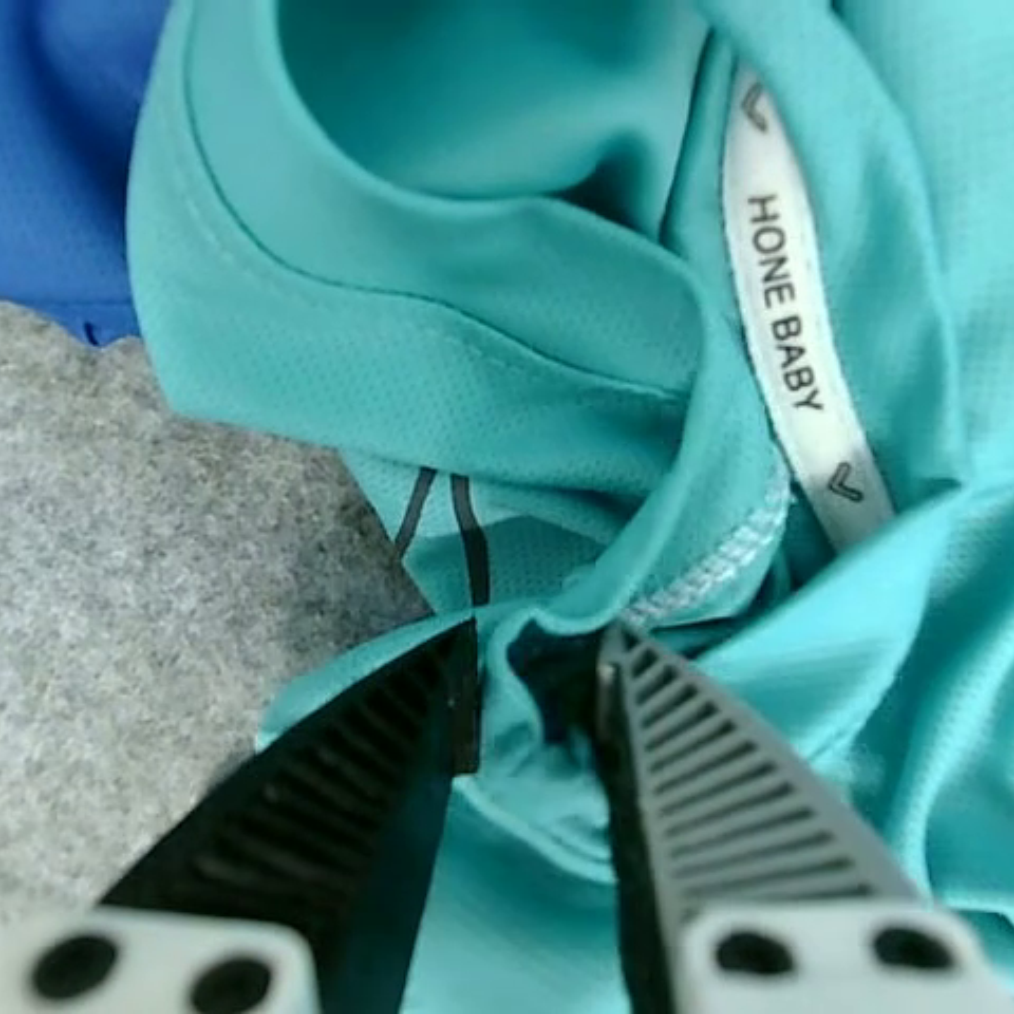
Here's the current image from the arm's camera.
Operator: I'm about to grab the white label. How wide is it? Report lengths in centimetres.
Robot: About 1.0 cm across.
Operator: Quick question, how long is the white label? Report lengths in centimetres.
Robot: Probably 6.0 cm.
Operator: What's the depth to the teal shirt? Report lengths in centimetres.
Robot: About 13.6 cm.
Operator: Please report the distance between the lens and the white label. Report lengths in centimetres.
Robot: Looks like 12.4 cm.
